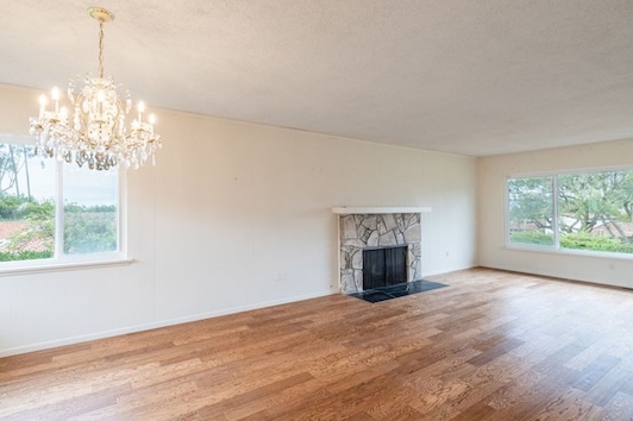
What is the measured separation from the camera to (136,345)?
3.21m

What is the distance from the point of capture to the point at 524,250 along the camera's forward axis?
707 cm

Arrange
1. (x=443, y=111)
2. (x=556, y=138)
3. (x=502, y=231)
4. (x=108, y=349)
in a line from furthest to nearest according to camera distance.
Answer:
(x=502, y=231) → (x=556, y=138) → (x=443, y=111) → (x=108, y=349)

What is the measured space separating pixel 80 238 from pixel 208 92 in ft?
6.92

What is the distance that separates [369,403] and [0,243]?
12.1 feet

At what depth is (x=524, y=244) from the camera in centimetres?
717

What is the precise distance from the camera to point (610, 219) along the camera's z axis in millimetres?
6083

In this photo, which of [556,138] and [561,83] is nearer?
[561,83]

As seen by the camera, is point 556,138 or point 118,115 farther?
point 556,138

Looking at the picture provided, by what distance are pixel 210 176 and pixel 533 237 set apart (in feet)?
21.8

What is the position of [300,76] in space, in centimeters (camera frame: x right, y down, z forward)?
(-16, -121, 285)

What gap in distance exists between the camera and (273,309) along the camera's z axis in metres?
4.42

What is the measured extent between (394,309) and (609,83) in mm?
3344

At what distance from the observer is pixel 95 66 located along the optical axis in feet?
8.11

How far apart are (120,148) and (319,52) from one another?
1613mm

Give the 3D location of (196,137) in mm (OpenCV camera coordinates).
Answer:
(-1526, -927, 3908)

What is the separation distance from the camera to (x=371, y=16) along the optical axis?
1966mm

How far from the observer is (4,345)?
2850 millimetres

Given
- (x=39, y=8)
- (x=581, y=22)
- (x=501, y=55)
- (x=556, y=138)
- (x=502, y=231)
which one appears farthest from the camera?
(x=502, y=231)

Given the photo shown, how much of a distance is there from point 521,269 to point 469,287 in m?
2.11

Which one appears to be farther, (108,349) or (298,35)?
(108,349)

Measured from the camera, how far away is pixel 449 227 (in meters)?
7.22

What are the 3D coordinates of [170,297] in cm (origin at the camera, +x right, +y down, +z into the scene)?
(-177, 105, 376)
